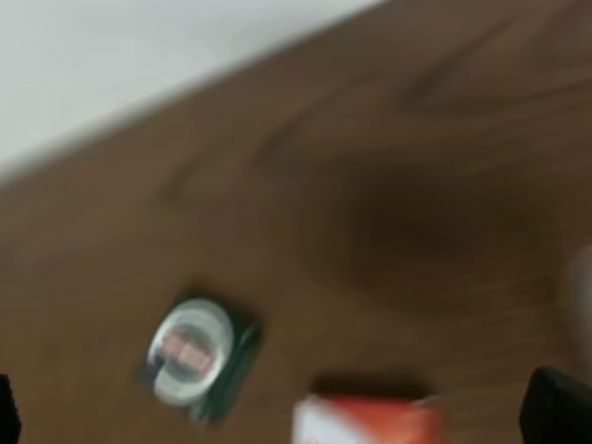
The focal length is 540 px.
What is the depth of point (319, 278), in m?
0.354
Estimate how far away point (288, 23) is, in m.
0.433
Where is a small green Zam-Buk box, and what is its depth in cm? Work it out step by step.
Pixel: (206, 342)
Edges: (155, 334), (243, 378)
Span in pixels = √((243 - 155)² + (378 - 334)²) = 98 px
True span ≈ 6.6 cm
Depth = focal length · true span / span in pixels = 540 · 6.6 / 98 = 36.4 cm
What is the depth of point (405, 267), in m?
0.333
